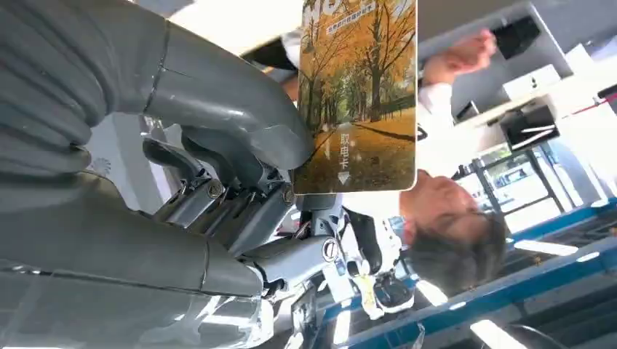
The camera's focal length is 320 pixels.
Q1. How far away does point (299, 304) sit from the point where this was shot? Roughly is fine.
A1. 4.5 metres

